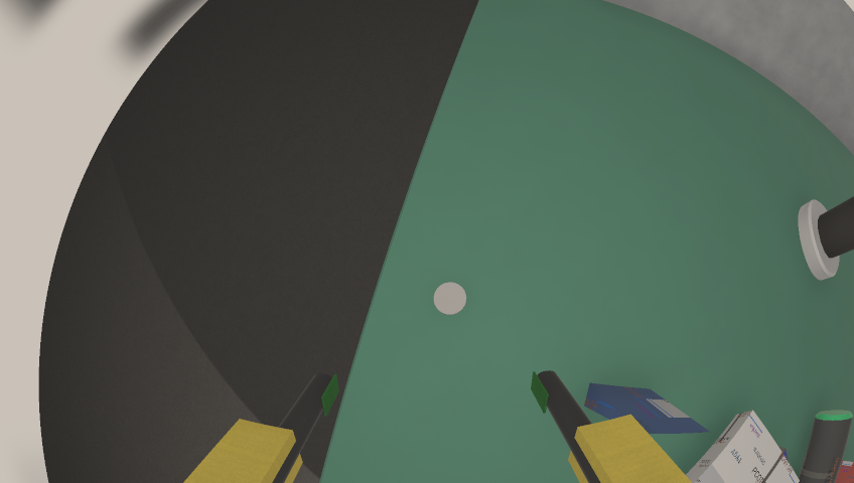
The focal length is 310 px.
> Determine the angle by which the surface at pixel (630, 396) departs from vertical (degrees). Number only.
13
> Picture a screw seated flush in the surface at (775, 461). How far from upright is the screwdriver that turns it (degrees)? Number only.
22
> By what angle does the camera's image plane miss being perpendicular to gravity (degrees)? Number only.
19
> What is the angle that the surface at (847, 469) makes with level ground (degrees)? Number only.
90
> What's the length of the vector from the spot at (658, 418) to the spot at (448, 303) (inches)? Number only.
5.5
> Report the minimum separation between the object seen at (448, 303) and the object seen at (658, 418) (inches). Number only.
3.8
